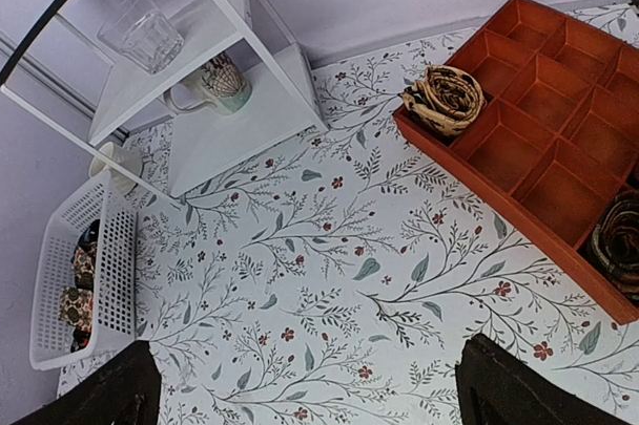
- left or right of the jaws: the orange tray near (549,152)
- Right.
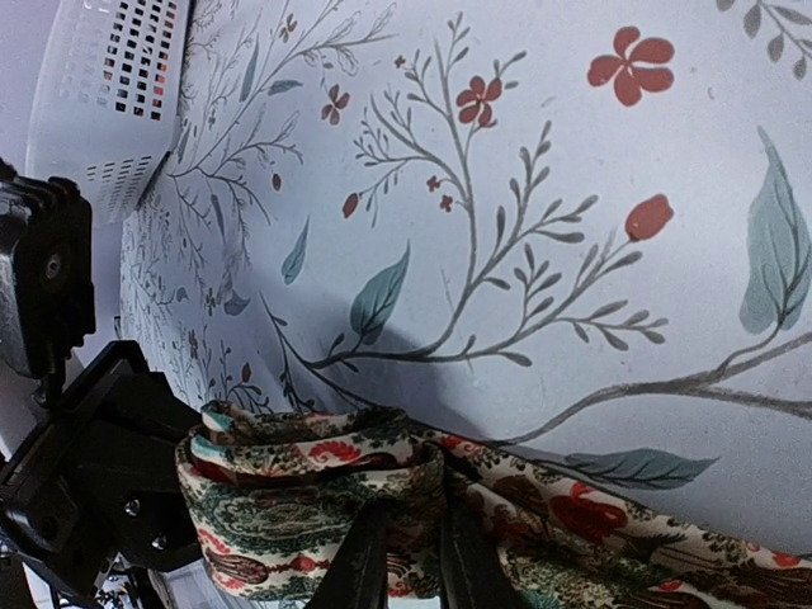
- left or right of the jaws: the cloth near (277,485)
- Left.
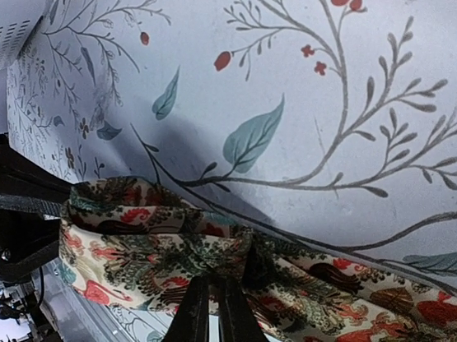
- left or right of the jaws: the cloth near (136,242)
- Left.
